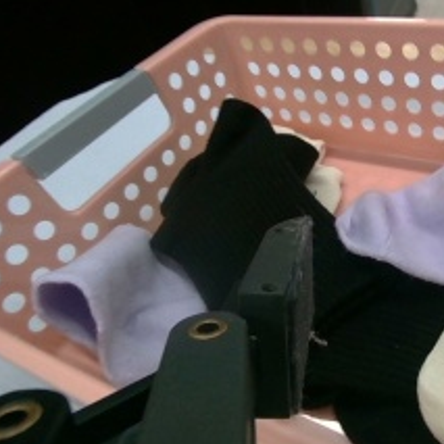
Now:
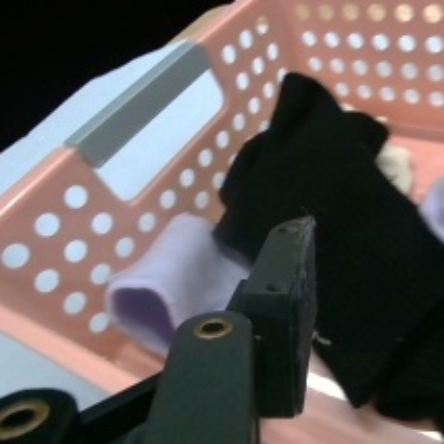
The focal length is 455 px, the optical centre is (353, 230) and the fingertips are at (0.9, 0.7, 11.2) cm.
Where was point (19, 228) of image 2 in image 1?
out of view
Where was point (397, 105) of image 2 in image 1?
[331, 129]
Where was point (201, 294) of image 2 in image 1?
[132, 296]
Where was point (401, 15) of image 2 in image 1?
[333, 50]
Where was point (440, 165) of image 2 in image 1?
[368, 184]
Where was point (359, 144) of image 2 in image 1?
[285, 163]
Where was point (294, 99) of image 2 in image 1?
[231, 122]
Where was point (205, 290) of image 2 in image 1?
[136, 293]
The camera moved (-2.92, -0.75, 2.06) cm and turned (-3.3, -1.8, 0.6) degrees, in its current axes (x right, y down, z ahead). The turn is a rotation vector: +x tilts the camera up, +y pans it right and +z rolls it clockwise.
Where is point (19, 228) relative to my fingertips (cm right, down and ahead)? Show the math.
Match in image 1: out of view, so can't triangulate
Depth by eye ≈ 15.9 cm
Right of the camera = (x - centre x) × depth / focal length = (19 - 353) × 15.9 / 455 = -11.7 cm
Down from the camera = (y - centre y) × depth / focal length = (228 - 230) × 15.9 / 455 = -0.1 cm
From the fingertips = (right, down, depth) - fingertips = (-11.7, -0.1, 15.9) - (0.9, 0.7, 11.2) = (-12.6, -0.8, 4.7) cm
Between the fingers? no
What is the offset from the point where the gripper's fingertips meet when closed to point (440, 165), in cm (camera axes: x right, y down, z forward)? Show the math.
Match in image 1: (368, 184)
Lens distortion: small
Corrected for the turn = (368, 184) rotated by (3.3, 1.8, -0.6) degrees = (382, 157)
Parallax in x = 382 - 440 = -58 px
Pixels from centre = 382 - 353 = 29 px
Depth = (focal length × move right - pixels from centre × move ahead) / parallax = (455 × (-2.92) - 29 × 2.06) / (-58) = (-1328.6 - 59.74) / (-58) = -1388.34 / (-58) = 23.9 cm
Right of the camera = (x - centre x) × depth / focal length = (440 - 353) × 23.9 / 455 = 4.6 cm
Down from the camera = (y - centre y) × depth / focal length = (165 - 230) × 23.9 / 455 = -3.4 cm
From the fingertips = (right, down, depth) - fingertips = (4.6, -3.4, 23.9) - (0.9, 0.7, 11.2) = (3.7, -4.1, 12.7) cm
Between the fingers? no
